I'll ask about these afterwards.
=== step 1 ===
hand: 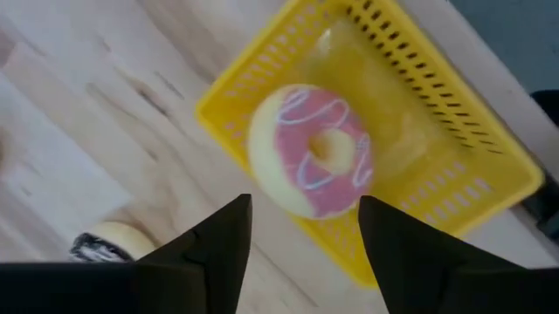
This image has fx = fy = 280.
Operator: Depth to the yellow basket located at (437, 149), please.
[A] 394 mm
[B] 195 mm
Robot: [B]
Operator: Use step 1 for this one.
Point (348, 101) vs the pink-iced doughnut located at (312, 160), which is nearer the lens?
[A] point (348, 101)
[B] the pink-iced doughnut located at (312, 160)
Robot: [B]
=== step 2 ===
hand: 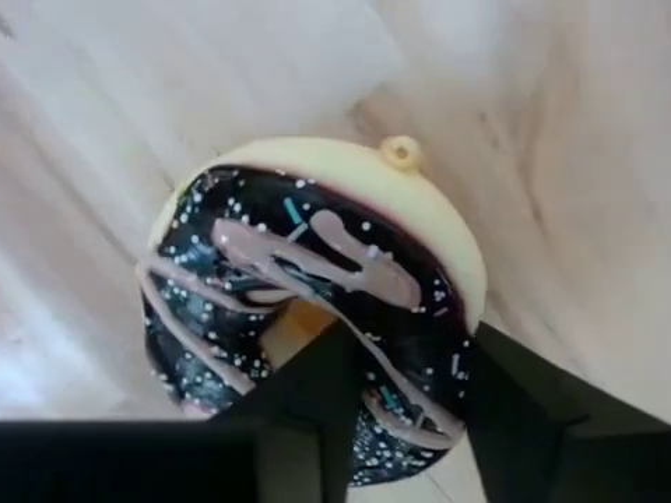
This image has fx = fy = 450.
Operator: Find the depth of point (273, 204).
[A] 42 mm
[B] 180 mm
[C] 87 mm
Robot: [C]
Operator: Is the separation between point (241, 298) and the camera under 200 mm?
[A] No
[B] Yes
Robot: [B]
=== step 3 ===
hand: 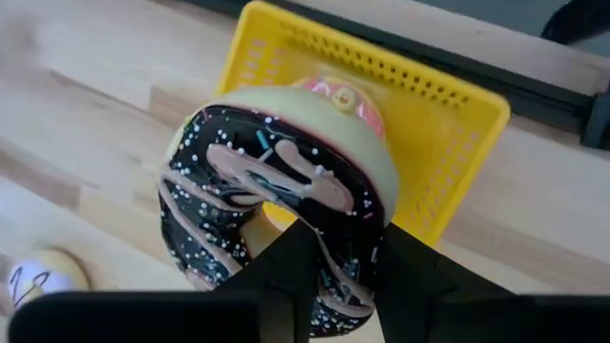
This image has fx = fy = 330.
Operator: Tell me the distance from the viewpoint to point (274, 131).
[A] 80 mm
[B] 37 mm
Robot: [A]
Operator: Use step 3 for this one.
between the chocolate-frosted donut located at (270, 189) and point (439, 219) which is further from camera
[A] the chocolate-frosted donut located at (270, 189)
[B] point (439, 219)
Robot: [B]
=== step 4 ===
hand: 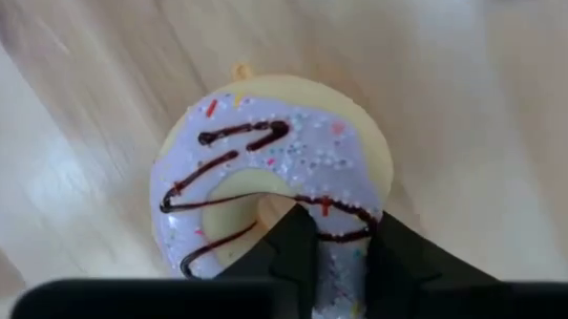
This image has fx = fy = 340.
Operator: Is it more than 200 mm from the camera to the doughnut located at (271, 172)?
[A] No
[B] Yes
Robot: [A]
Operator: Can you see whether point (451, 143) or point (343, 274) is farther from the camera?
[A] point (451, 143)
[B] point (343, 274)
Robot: [A]
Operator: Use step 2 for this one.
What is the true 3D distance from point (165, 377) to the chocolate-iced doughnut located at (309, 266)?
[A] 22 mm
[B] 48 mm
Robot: [B]
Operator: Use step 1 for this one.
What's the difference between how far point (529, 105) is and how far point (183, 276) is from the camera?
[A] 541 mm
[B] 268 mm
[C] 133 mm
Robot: [C]
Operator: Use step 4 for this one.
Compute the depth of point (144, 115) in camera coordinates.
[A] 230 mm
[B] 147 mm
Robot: [B]
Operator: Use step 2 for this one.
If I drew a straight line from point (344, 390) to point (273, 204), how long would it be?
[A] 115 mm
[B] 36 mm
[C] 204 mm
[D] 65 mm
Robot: [B]
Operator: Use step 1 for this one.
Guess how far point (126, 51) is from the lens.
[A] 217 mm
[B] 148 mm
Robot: [A]
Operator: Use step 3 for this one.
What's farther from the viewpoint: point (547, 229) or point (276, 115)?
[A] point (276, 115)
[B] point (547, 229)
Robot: [B]
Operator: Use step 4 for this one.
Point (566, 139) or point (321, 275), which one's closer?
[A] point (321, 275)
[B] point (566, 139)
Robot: [A]
